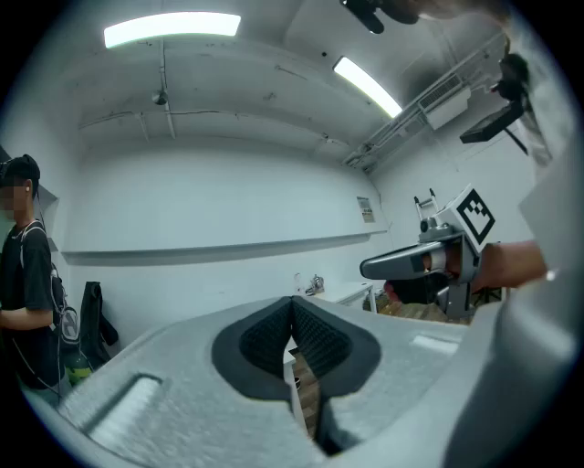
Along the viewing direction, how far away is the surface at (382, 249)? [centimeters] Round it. It's about 264cm away.
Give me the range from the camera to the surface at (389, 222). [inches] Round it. 111in or so.
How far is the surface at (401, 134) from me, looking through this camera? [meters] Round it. Around 2.06m.
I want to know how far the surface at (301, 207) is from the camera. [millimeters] Roughly 1899mm from the viewpoint.
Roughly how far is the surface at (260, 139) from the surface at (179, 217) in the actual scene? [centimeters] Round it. ~165cm
